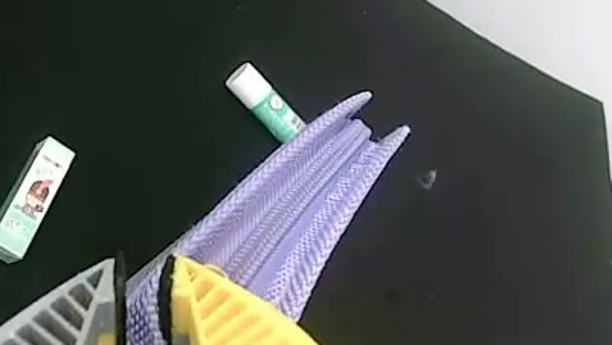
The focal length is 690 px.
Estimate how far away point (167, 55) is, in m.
0.417
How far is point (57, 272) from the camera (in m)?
0.332
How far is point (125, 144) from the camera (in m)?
0.380
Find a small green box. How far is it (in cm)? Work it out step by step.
Location: (31, 199)
Edge pixels: (11, 190), (47, 210)
Apparent size = sqrt((47 - 11)^2 + (210 - 190)^2) = 41 px
True size ≈ 2.0 cm
Depth = focal length * true size / apparent size = 690 * 2.0 / 41 = 33.7 cm
